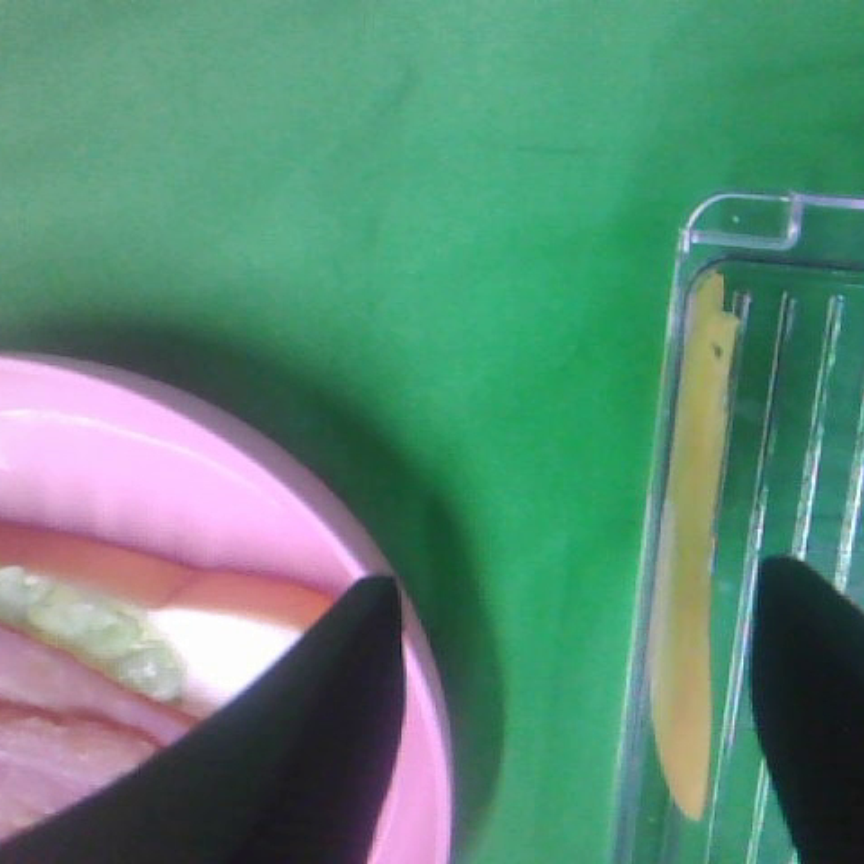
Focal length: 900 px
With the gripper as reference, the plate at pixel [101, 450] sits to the left.
